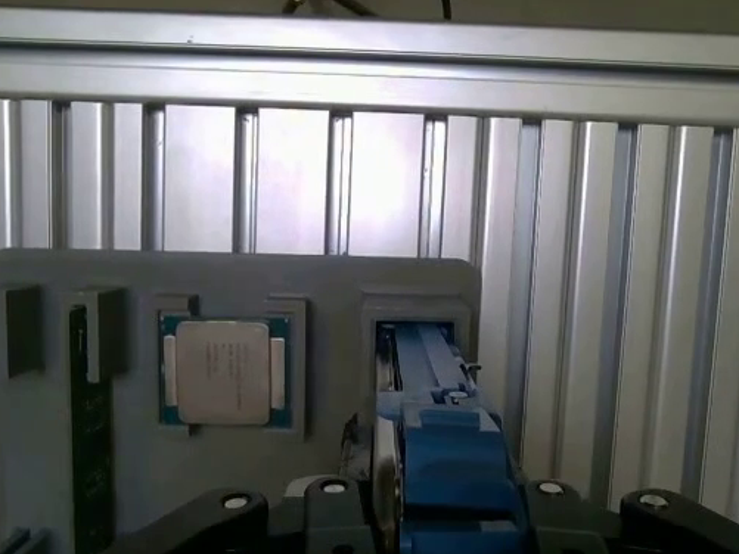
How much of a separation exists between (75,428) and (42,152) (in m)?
0.117

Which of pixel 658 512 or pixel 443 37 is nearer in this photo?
pixel 658 512

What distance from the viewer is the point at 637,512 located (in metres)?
0.112

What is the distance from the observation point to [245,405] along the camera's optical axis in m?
0.236

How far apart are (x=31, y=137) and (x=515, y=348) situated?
0.225 meters

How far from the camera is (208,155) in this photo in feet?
0.812

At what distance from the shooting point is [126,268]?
0.244 metres

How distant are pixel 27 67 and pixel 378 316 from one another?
18.3 cm

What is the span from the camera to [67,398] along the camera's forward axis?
0.736 ft

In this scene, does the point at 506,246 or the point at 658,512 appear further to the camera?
the point at 506,246

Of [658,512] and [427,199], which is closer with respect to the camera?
[658,512]

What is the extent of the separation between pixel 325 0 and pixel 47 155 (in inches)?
32.33

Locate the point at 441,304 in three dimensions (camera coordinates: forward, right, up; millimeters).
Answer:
(228, 28, -11)

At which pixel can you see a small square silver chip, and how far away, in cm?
(221, 372), 23.5 cm

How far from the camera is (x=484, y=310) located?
0.248 meters

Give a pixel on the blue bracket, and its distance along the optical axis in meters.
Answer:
[449, 479], 0.113 meters

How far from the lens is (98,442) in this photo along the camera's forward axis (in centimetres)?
24.1

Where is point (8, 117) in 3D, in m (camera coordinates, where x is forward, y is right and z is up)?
(0.248, -0.154, 0.068)

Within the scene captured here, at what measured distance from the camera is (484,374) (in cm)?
25.0
